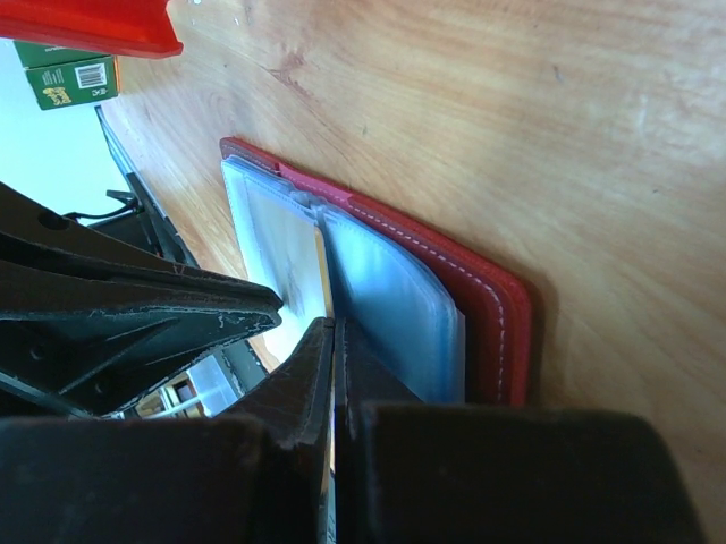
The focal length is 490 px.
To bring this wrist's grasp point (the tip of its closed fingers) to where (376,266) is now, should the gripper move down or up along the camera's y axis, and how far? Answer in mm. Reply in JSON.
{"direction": "up", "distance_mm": 18}

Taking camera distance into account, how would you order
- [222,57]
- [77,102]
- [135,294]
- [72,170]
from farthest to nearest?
[72,170] → [77,102] → [222,57] → [135,294]

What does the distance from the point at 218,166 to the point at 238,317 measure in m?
0.093

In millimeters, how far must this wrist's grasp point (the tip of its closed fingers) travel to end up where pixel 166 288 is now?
54

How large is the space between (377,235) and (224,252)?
0.199 metres

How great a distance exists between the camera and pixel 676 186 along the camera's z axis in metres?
0.060

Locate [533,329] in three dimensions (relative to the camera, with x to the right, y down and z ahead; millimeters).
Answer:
(31, 10, 90)

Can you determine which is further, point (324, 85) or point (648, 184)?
point (324, 85)

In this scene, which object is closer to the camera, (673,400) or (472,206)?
(673,400)

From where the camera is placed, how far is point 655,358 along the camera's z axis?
0.232ft

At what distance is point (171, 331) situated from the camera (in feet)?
0.559

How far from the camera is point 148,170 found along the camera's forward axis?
459mm

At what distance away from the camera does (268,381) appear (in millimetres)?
92

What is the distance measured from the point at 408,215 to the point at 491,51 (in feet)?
0.137

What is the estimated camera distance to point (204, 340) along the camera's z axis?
0.582 ft

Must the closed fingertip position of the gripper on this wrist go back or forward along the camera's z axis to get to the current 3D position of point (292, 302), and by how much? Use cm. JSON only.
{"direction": "forward", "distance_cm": 2.9}

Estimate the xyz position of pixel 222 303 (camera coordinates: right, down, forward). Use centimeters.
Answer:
(-4.9, 1.1, 16.6)

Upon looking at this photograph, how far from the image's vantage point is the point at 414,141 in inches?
3.87

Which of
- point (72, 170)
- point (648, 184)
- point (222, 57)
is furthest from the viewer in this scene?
point (72, 170)

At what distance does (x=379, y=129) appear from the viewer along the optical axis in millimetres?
107

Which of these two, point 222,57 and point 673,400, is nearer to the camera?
point 673,400

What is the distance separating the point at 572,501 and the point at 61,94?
0.480 meters

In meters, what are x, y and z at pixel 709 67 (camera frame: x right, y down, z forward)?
(0.036, -0.021, 0.053)

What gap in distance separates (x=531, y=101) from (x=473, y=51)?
0.044 feet

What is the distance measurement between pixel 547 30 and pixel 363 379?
0.064 metres

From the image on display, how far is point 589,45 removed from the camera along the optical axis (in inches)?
2.45

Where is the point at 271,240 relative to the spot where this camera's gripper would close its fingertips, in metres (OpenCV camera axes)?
(-0.018, -0.028, 0.026)
